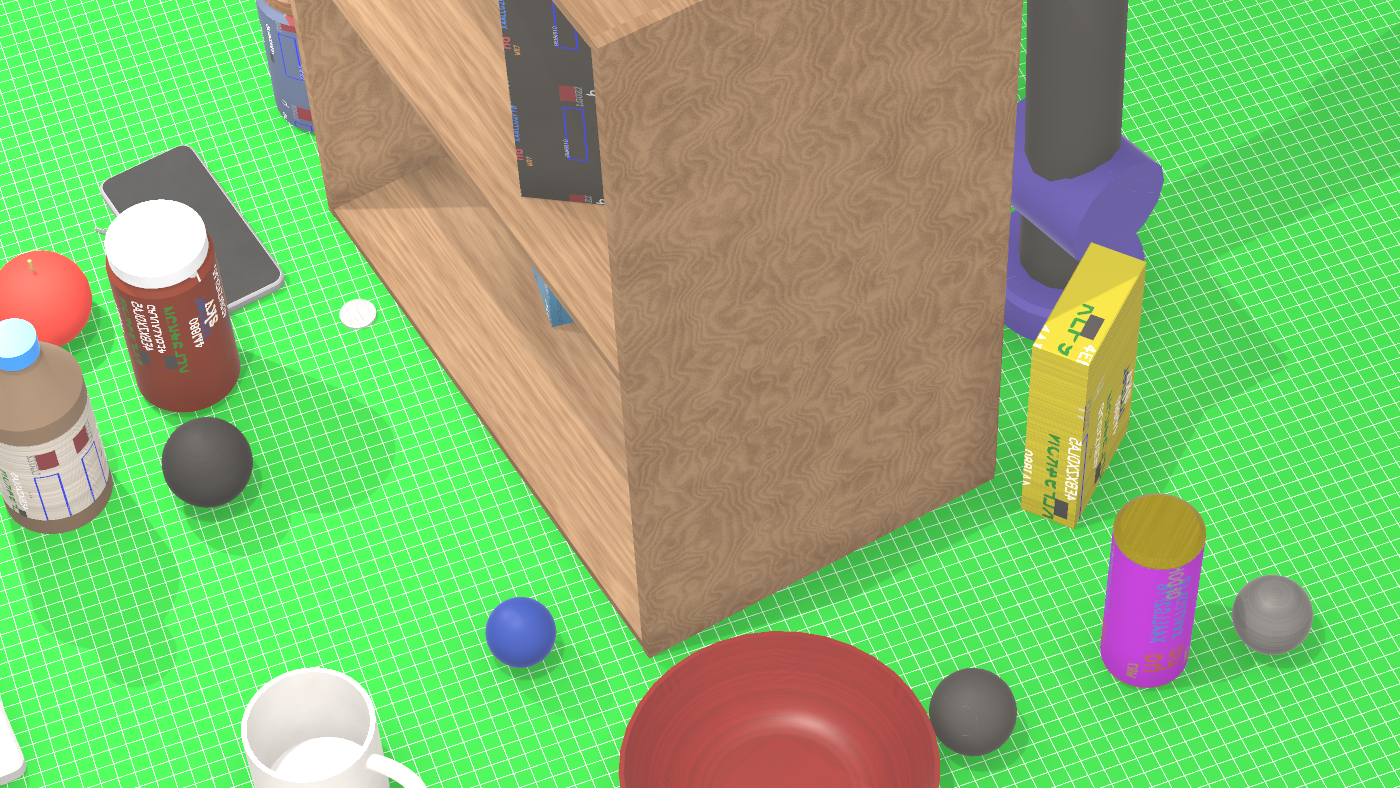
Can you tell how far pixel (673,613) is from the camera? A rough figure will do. ~2.1 metres
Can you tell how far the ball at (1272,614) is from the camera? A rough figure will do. ~2.0 metres
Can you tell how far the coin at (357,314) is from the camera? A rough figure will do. ~2.2 metres
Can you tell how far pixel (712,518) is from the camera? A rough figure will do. ~2.0 metres
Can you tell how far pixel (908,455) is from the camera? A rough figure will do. ~2.1 metres
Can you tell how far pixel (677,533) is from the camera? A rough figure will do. ~2.0 metres
